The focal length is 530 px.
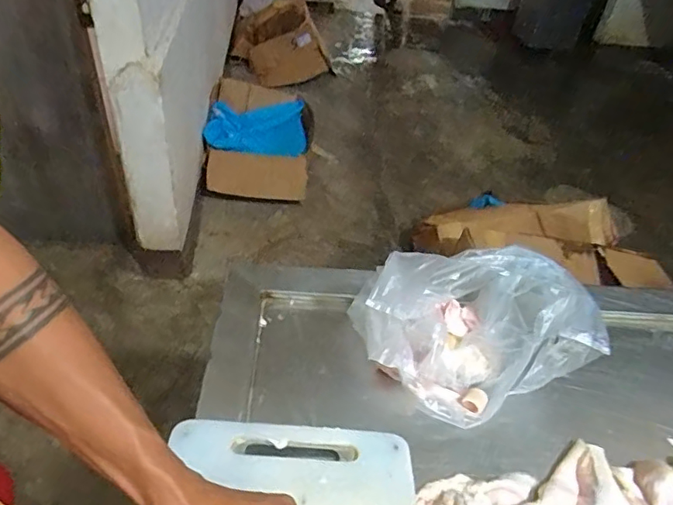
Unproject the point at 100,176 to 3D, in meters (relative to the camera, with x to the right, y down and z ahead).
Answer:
(-0.755, -0.244, 1.694)

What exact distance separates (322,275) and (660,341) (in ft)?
1.490

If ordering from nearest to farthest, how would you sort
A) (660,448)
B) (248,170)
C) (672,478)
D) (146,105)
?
(672,478)
(660,448)
(146,105)
(248,170)

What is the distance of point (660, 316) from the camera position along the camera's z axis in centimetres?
71.5

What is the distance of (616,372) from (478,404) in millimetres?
205

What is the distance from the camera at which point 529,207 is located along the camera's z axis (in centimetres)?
177.0

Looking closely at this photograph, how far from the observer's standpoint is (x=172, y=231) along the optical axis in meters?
1.666

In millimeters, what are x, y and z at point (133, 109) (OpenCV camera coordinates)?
(-546, -385, 1427)

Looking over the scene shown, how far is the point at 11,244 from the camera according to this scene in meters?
0.337

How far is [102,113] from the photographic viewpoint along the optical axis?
1518 mm

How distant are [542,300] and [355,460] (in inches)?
10.74

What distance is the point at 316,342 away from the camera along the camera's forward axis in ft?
2.168

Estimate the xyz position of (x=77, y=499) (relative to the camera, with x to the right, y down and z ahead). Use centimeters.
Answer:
(-59.5, 56.6, 121.4)

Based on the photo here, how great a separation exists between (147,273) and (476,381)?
1.429 m

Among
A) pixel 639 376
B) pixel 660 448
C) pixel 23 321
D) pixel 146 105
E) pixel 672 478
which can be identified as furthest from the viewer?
pixel 146 105

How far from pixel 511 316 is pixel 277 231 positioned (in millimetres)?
1518

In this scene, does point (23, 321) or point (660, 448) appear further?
point (660, 448)

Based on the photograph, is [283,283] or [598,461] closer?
[598,461]

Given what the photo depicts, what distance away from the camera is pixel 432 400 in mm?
572

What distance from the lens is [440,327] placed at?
0.593 metres

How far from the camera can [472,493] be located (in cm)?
50.0

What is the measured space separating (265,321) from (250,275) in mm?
77

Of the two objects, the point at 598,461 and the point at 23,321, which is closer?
the point at 23,321
